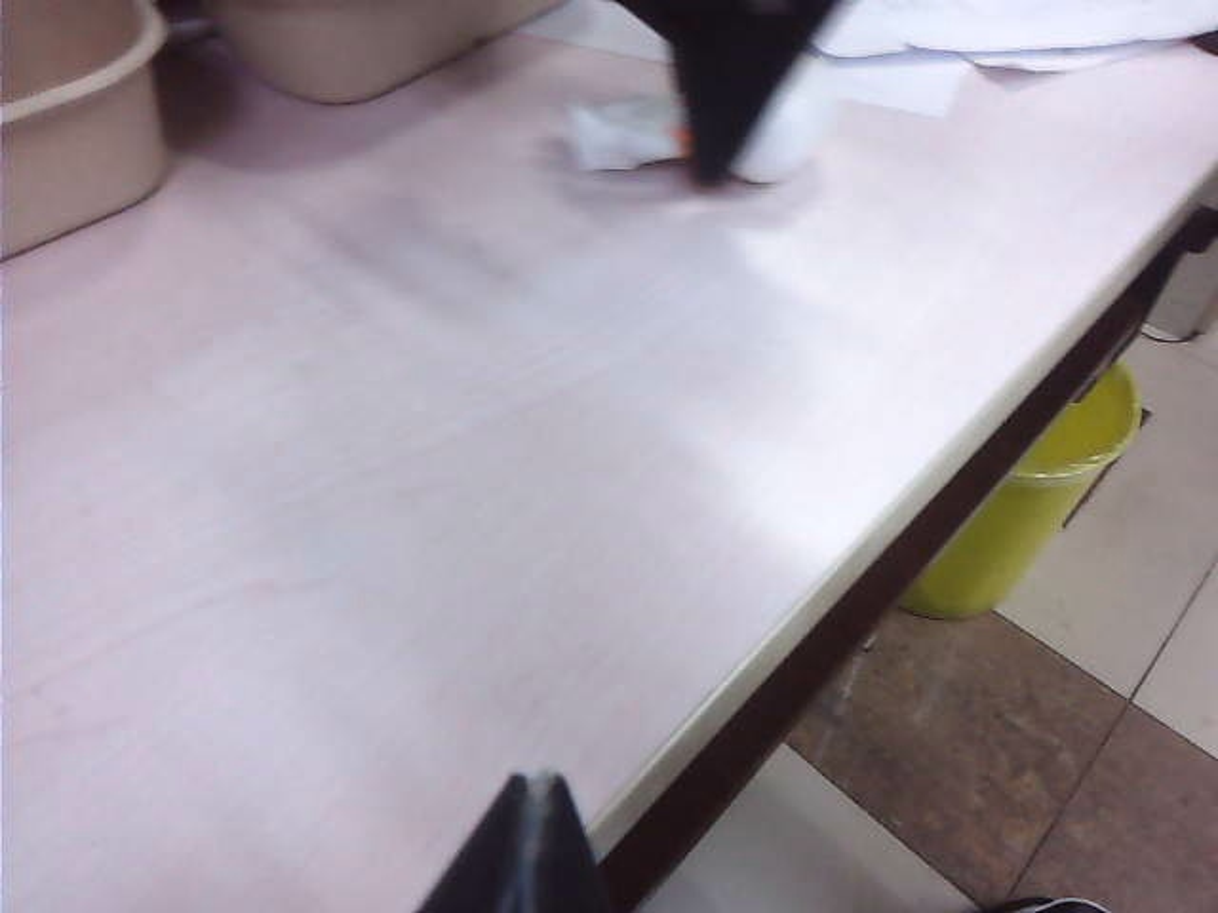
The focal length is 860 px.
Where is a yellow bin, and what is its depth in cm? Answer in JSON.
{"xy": [1026, 505], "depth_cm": 80.2}
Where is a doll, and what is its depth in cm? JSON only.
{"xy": [786, 139], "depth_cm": 28.3}
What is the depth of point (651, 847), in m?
0.185
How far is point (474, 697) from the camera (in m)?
0.176
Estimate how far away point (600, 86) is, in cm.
33.7
